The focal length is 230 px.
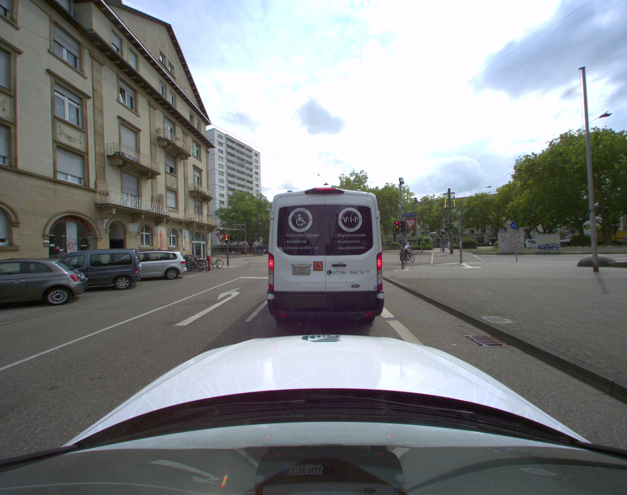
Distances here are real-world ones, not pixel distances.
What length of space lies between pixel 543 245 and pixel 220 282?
2848 centimetres

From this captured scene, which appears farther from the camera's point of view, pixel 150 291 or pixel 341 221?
pixel 150 291

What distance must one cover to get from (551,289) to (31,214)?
71.1 ft

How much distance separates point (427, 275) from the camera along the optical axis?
10.5m

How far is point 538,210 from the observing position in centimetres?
4248

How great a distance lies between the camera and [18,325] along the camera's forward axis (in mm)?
5801

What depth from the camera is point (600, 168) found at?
3555 cm

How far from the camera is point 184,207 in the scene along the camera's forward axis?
25.4 m

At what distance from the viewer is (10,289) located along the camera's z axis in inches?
277

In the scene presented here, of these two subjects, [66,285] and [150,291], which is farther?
[150,291]

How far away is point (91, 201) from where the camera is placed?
15.1 m

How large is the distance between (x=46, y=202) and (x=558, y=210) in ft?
208

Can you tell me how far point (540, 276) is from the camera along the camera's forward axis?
8.44 metres

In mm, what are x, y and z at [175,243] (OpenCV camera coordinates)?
(-14548, -237, 24058)

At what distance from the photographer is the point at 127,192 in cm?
1822

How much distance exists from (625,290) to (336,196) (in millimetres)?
7649

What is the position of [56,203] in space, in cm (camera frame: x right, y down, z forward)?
(-1454, -236, 1308)

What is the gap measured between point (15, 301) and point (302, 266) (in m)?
9.66

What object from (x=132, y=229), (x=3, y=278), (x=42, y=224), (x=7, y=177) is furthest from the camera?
(x=132, y=229)

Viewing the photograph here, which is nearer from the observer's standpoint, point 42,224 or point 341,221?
point 341,221

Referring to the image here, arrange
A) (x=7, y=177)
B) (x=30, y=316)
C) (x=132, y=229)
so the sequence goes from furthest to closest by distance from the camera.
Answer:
(x=132, y=229) > (x=7, y=177) > (x=30, y=316)

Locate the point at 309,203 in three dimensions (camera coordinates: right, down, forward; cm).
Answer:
(-15, -72, 401)

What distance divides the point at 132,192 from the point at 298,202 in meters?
21.0
